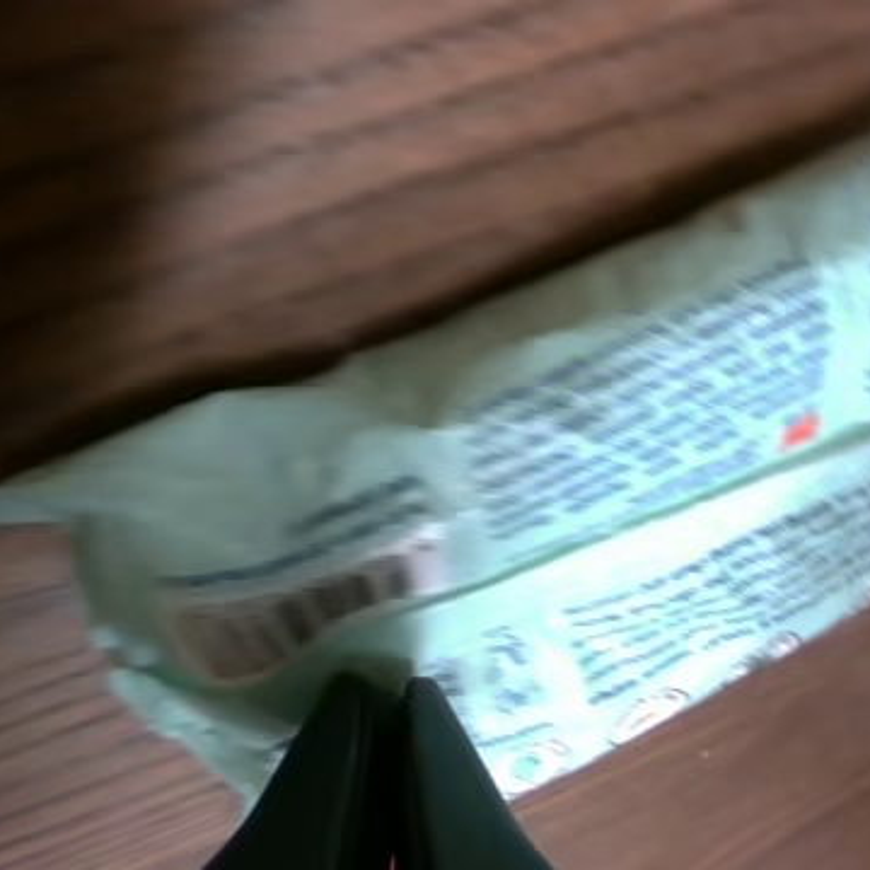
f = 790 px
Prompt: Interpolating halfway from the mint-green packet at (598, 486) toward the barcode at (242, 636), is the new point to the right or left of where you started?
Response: left

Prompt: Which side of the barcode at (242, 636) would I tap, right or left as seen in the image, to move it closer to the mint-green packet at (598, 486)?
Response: left

